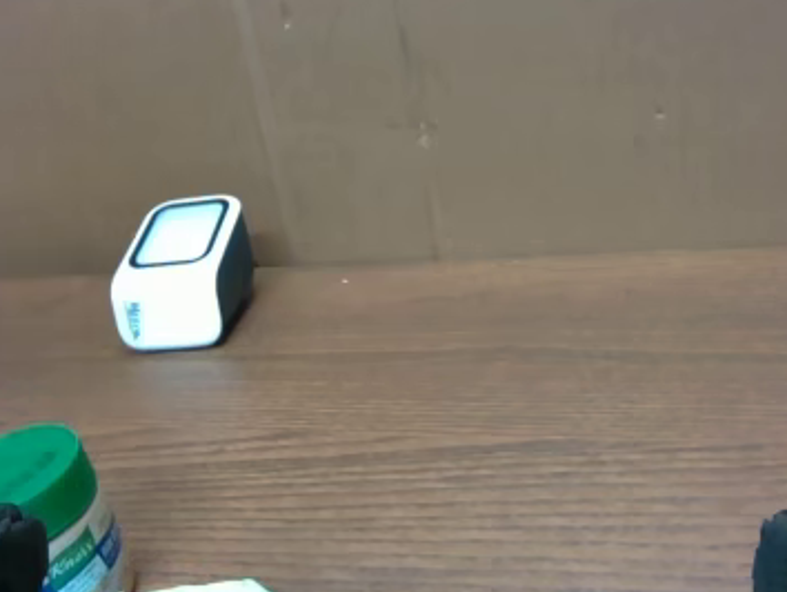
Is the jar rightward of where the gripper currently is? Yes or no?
No.

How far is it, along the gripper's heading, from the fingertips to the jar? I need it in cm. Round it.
17 cm.

